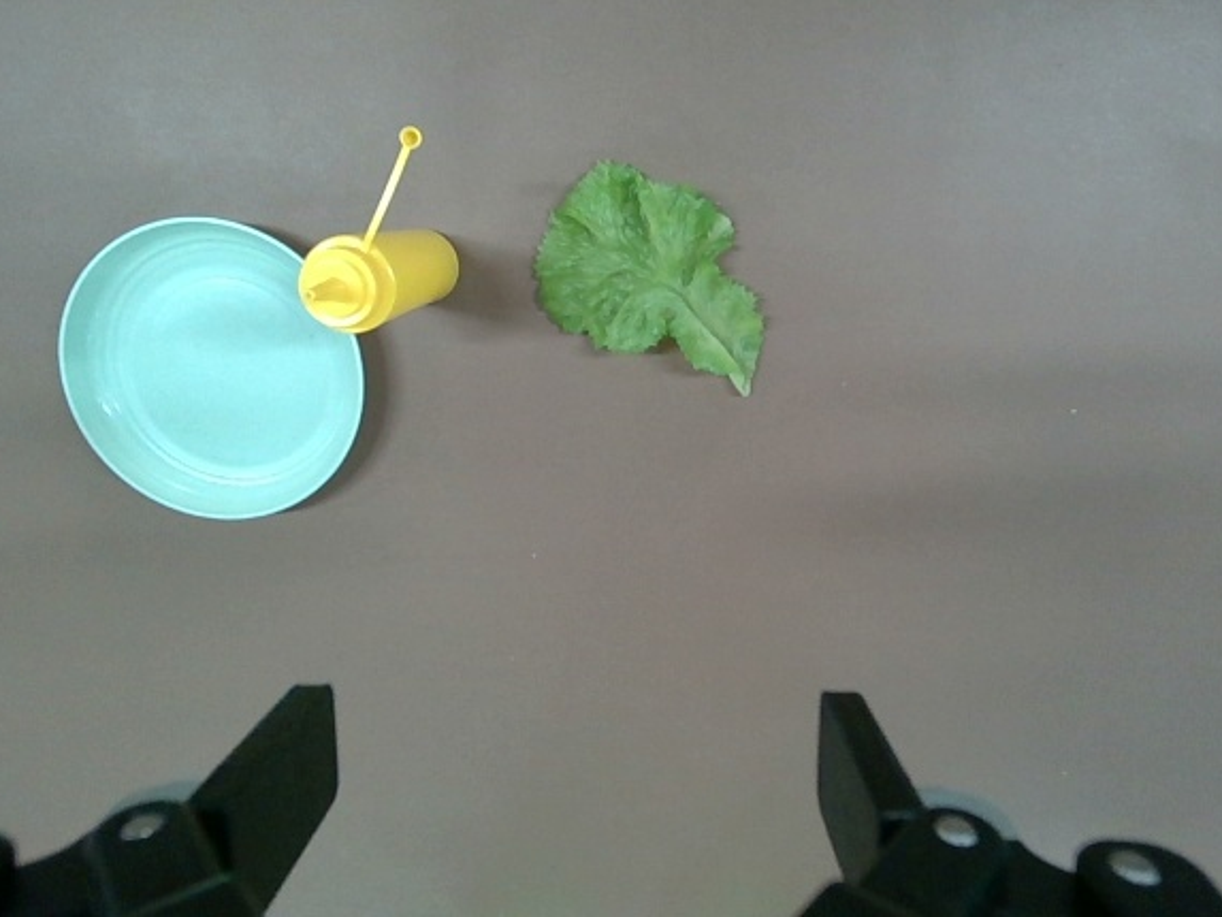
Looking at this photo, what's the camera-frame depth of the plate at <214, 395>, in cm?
55.4 cm
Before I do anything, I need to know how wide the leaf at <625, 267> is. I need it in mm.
142 mm
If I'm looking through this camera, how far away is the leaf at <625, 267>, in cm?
52.7 cm
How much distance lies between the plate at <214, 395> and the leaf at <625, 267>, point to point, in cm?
29.1 cm
